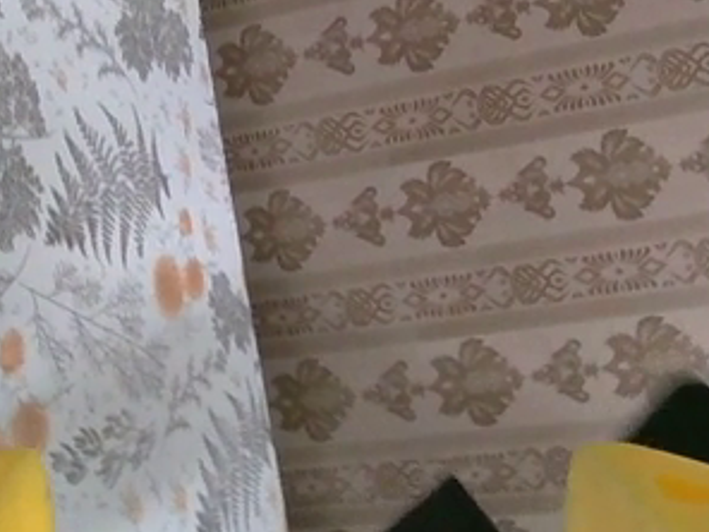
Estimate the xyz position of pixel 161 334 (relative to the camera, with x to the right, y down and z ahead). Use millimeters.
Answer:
(-122, 42, 591)

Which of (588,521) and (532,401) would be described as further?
(532,401)

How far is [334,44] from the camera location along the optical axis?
754mm

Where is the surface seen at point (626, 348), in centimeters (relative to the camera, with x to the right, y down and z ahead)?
(20.2, 5.9, 72.6)

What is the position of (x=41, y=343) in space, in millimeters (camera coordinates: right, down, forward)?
(-156, 38, 465)

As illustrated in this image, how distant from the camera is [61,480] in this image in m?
0.469

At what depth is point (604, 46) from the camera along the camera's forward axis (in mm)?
703

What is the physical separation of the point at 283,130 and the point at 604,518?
70.0 centimetres

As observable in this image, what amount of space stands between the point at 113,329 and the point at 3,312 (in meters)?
0.101

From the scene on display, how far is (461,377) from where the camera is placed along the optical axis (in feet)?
2.487

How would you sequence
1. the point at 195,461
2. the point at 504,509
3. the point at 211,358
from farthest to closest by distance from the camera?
the point at 504,509 → the point at 211,358 → the point at 195,461

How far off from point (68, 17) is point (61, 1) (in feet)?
0.036

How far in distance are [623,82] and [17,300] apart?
0.471 m

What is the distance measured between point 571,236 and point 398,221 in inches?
5.26

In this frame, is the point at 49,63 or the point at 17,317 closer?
the point at 17,317

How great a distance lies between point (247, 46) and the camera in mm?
772

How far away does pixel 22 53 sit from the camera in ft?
1.566

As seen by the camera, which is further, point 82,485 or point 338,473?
point 338,473

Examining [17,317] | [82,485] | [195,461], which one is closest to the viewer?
[17,317]

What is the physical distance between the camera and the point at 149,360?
22.52 inches

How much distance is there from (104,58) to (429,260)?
31.3cm

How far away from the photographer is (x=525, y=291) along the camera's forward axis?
739 mm

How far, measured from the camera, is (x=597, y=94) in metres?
0.708
